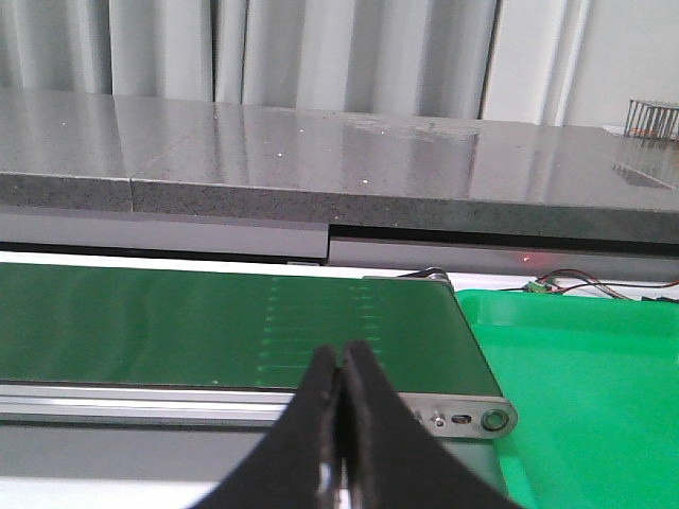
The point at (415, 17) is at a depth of 44.5in.
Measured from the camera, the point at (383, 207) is 23.6in away.
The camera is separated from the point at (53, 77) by 46.1in.
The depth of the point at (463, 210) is 23.7in.
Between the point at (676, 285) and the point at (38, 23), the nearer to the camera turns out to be the point at (676, 285).
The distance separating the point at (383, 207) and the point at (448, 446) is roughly 12.7in.
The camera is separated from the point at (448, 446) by 12.8in.
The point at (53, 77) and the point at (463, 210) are 39.9in apart.
